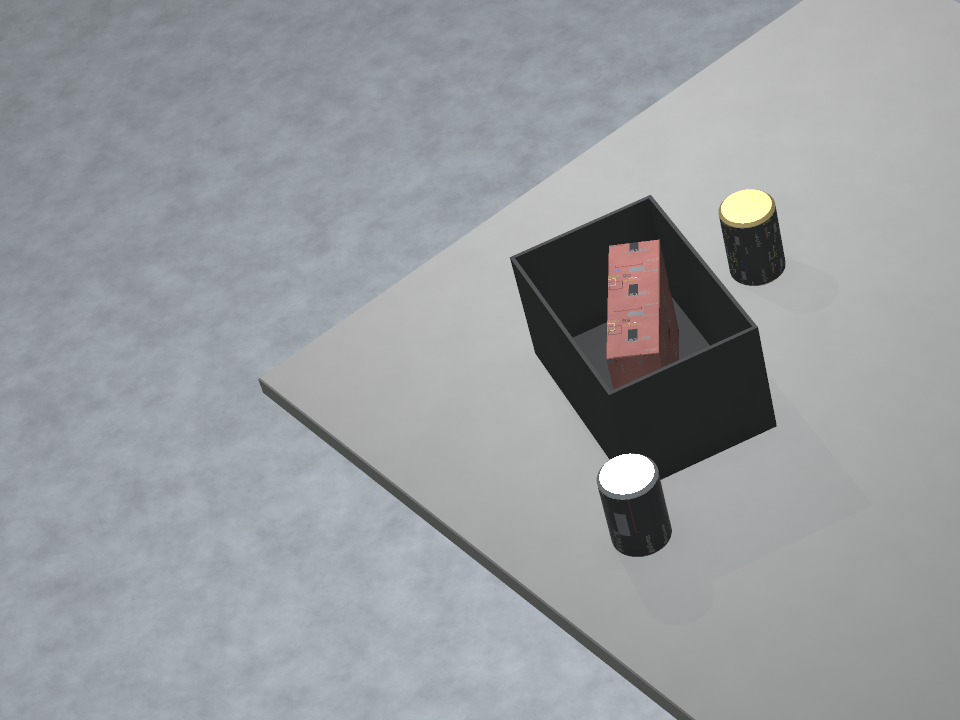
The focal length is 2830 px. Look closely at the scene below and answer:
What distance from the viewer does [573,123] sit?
535.9 cm

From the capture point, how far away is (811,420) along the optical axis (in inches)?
137.82

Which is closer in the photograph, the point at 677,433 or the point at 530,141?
the point at 677,433

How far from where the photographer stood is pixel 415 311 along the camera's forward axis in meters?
3.80

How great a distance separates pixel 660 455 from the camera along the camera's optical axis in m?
3.45

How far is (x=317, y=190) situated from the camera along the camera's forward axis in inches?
211.49

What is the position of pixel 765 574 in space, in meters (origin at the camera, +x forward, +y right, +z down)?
(3.334, 0.336, 0.252)

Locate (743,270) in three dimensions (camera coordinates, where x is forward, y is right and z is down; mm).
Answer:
(3679, 342, -116)

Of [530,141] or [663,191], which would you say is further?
[530,141]

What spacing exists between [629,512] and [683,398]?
168 millimetres

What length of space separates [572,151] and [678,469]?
74.55 inches

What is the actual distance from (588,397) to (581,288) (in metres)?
0.22

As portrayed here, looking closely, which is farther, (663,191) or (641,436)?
(663,191)

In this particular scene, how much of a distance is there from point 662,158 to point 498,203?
52.26 inches

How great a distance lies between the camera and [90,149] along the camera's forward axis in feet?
18.42

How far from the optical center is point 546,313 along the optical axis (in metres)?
3.51

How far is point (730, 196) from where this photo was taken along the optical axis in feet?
12.03
